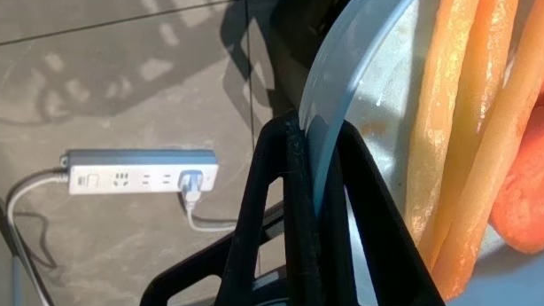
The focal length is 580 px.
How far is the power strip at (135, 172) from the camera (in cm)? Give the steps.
Actual size ~ 21.4 cm
Endpoints: (67, 172), (216, 172)
Size in the image = 216 - 67 = 149 px
Depth = focal length * actual size / size in the image = 580 * 21.4 / 149 = 83.3 cm
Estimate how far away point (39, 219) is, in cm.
85.7
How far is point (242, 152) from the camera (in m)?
0.896
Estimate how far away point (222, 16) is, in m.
0.724
